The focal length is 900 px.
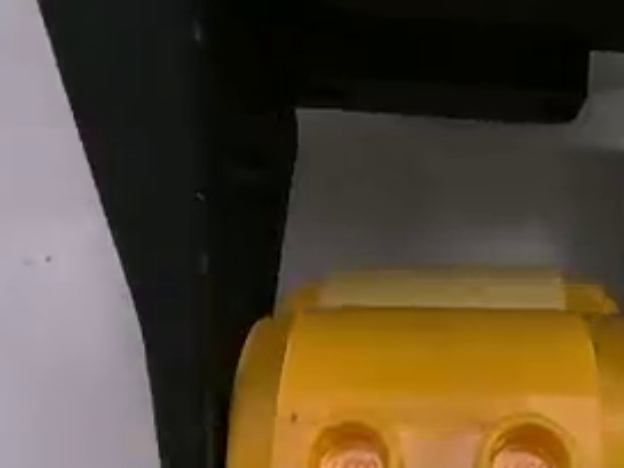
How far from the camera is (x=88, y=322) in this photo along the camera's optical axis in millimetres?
161

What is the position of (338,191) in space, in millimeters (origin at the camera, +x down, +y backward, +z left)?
(-8, -166, -5)

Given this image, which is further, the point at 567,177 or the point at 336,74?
the point at 567,177

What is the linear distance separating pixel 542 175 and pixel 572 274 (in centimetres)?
2.1

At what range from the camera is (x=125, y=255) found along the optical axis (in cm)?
10.8

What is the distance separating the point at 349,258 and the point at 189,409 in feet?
0.178

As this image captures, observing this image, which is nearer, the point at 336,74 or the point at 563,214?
the point at 336,74

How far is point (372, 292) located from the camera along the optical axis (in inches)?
4.50

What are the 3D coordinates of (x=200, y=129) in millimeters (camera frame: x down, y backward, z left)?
(-12, -102, 12)

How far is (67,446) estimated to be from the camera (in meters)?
0.151

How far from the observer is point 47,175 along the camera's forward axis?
17.8 cm

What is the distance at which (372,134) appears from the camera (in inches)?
6.71

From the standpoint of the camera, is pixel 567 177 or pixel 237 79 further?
pixel 567 177

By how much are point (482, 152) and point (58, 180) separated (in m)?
0.080

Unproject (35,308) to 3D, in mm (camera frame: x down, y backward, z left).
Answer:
(13, -164, 48)

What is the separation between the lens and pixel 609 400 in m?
0.091

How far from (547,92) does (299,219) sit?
54mm

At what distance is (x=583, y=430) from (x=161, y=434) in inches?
2.09

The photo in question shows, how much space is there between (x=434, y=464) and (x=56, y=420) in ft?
0.284

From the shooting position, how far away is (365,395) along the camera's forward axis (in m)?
0.089

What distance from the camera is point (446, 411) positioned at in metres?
0.087
